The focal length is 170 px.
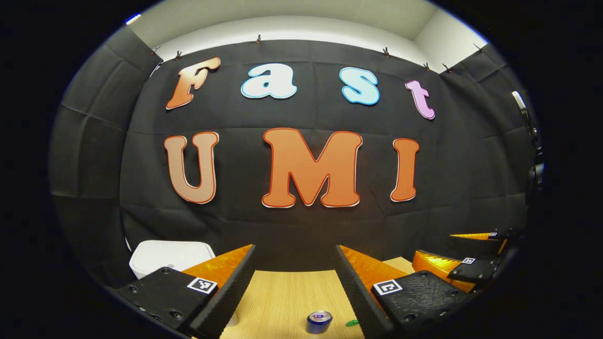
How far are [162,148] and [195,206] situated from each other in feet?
1.290

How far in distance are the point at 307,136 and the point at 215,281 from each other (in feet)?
2.039

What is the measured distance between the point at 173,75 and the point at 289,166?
3.313 feet

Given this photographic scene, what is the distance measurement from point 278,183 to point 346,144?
315 millimetres

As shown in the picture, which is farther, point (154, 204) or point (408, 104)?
point (408, 104)

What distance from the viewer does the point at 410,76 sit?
0.705m

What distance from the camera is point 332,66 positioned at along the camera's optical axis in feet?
2.259

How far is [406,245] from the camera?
0.677 metres

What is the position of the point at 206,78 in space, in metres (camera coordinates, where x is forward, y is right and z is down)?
(0.660, -0.510, -0.561)

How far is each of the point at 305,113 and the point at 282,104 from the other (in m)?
0.106

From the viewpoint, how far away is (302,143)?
0.631 meters

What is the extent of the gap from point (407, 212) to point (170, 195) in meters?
1.165

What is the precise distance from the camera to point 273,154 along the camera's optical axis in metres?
0.631

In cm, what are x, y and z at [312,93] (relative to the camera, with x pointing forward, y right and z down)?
(67.5, 5.2, -39.1)

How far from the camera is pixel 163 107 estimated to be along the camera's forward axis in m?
0.633

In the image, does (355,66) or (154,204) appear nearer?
(154,204)

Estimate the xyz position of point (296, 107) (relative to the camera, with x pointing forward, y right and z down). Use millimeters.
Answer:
(667, -20, -302)

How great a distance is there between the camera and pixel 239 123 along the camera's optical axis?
650mm

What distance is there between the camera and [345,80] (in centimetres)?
66.7

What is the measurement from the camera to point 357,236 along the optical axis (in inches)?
25.86
